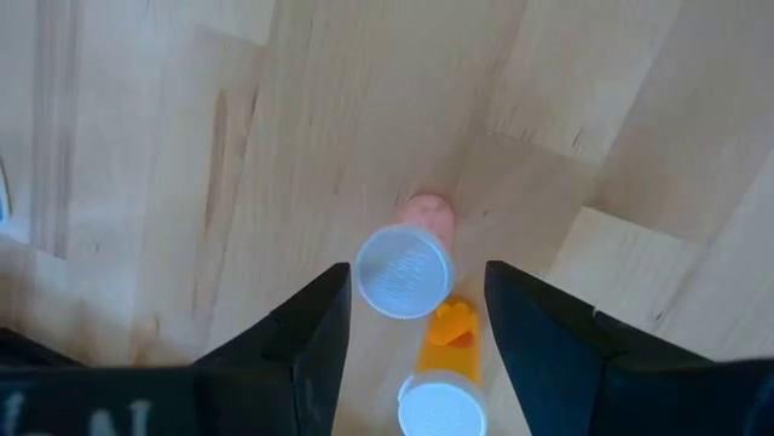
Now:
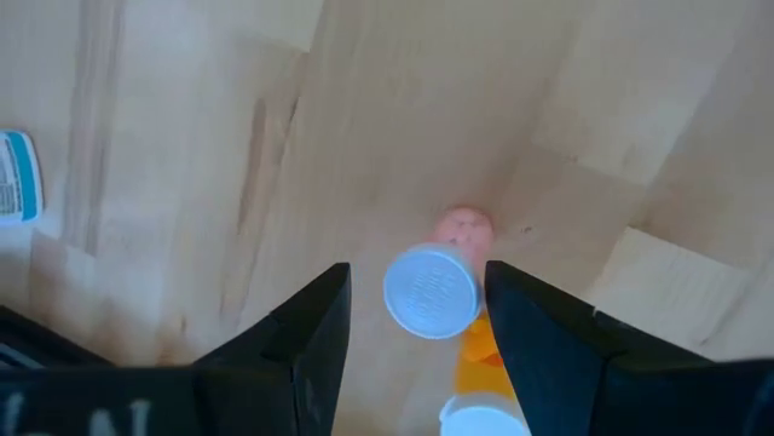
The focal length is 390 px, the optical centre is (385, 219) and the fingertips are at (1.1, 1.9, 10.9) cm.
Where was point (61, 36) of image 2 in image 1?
[17, 36]
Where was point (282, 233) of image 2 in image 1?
[250, 226]
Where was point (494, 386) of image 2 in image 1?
[455, 367]
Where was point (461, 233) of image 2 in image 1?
[424, 219]
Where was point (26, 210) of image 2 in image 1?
out of view
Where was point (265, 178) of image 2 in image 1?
[230, 172]
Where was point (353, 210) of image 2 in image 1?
[319, 199]
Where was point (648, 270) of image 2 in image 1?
[604, 248]
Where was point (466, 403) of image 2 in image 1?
[424, 380]
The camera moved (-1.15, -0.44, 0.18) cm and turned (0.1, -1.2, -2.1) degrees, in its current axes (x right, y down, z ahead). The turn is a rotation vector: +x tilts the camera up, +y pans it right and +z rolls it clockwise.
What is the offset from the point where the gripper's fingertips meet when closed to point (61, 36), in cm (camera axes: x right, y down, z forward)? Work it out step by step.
Same point in image 1: (17, 36)
Lens distortion: small
With the camera's turn undone = (17, 36) rotated by (-0.1, 1.2, 2.1) degrees = (39, 27)
Shift in x = 39 - 61 = -22 px
Pixels from centre = 39 - 385 = -346 px
Depth = (focal length · move right - pixels from centre · move ahead) / shift = (390 · (-1.15) - (-346) · 0.18) / (-22) = (-448.5 - (-62.28)) / (-22) = -386.22 / (-22) = 17.6 cm
Right of the camera ≈ -14.9 cm
Down from the camera ≈ -8.3 cm
Offset = (right, down, depth) - fingertips = (-14.9, -8.3, 17.6) - (1.1, 1.9, 10.9) = (-16.0, -10.2, 6.7) cm
Between the fingers? no
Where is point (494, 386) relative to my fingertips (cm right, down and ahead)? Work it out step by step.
Same point in image 1: (455, 367)
Lens distortion: small
With the camera's turn undone = (455, 367) rotated by (-0.1, 1.2, 2.1) degrees = (458, 371)
Shift in x = 458 - 494 = -36 px
Pixels from centre = 458 - 385 = 73 px
Depth = (focal length · move right - pixels from centre · move ahead) / shift = (390 · (-1.15) - 73 · 0.18) / (-36) = (-448.5 - 13.14) / (-36) = -461.64 / (-36) = 12.8 cm
Right of the camera = (x - centre x) · depth / focal length = (494 - 385) · 12.8 / 390 = 3.6 cm
Down from the camera = (y - centre y) · depth / focal length = (386 - 219) · 12.8 / 390 = 5.5 cm
Offset = (right, down, depth) - fingertips = (3.6, 5.5, 12.8) - (1.1, 1.9, 10.9) = (2.5, 3.6, 1.9) cm
Between the fingers? no
